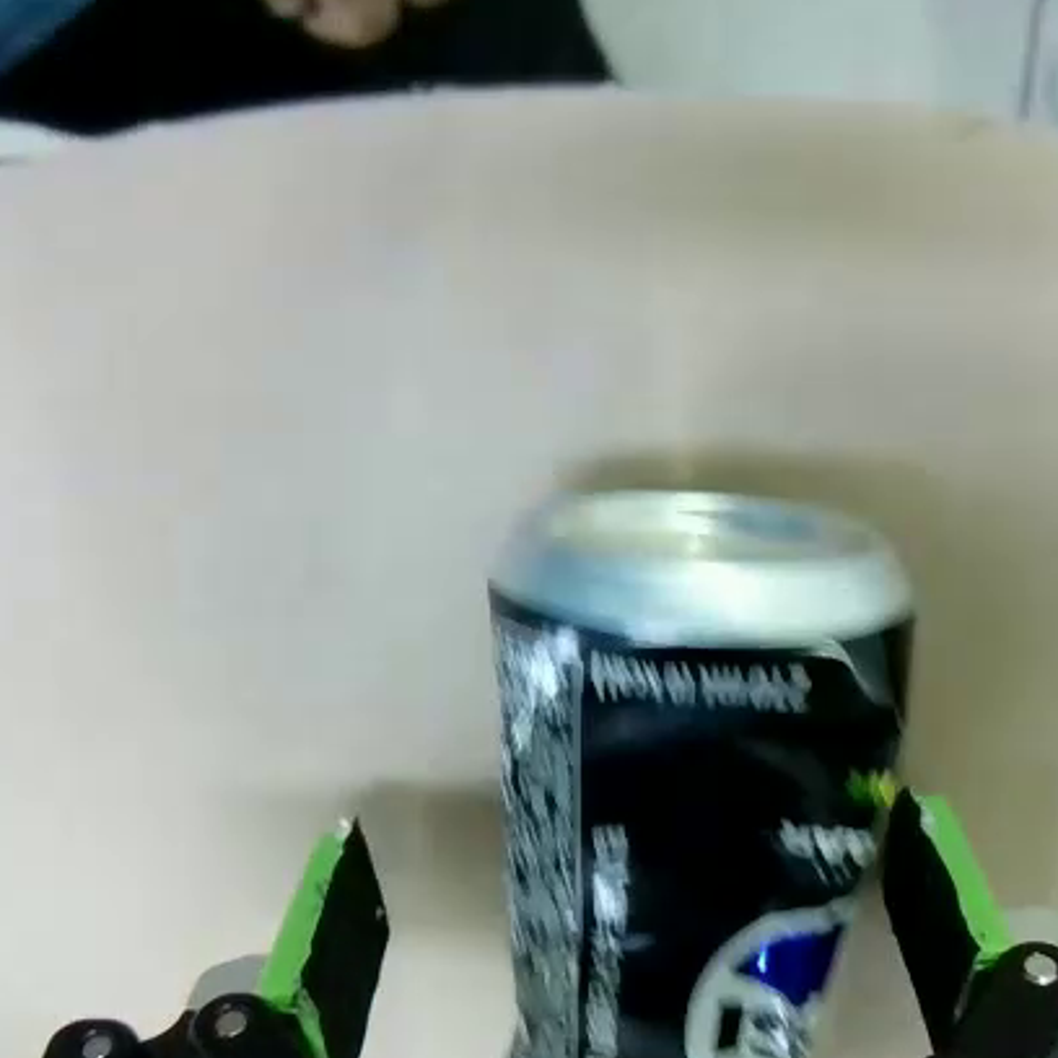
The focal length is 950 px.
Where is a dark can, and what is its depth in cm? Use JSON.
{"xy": [706, 649], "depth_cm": 9.8}
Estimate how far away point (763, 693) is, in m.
0.099
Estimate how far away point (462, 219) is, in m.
0.135
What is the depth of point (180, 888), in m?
0.173
